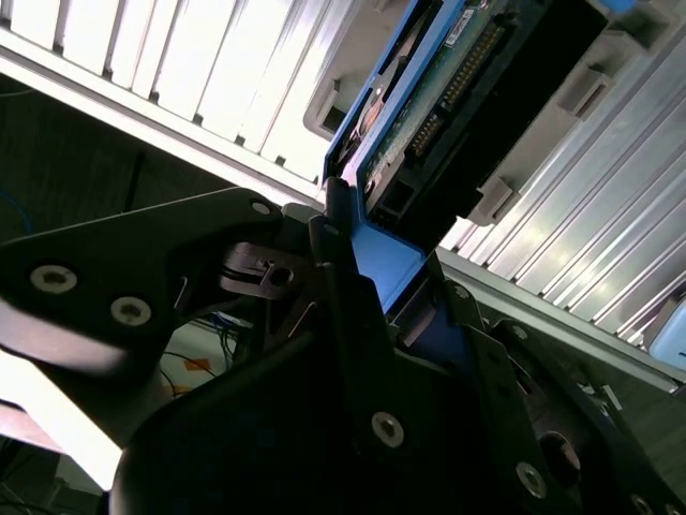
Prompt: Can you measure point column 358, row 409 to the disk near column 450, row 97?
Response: about 0.088 m

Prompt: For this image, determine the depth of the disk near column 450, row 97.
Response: about 0.116 m

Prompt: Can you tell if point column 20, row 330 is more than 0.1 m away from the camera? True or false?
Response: false

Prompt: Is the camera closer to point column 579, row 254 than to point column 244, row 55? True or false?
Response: false

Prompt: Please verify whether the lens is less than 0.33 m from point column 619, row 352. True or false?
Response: false

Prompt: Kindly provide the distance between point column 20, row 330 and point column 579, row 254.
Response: about 0.483 m

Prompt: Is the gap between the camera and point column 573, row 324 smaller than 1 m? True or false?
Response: true

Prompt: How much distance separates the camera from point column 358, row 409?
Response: about 0.067 m

